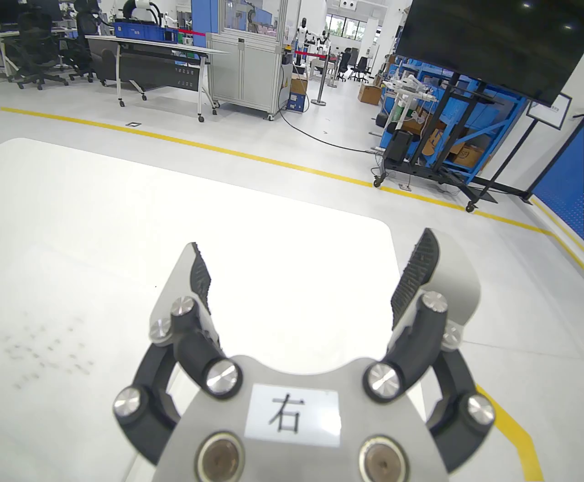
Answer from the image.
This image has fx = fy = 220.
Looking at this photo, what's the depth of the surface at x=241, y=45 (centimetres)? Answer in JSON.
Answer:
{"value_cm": 243.7}
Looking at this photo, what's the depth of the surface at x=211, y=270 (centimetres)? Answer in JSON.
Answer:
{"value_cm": 34.6}
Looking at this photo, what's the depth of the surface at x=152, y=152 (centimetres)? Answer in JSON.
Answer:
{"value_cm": 196.9}
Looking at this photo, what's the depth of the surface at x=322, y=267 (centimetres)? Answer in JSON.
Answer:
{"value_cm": 38.5}
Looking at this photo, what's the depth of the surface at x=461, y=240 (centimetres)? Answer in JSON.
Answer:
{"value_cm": 166.7}
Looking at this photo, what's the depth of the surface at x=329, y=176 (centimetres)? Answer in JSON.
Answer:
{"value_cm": 210.1}
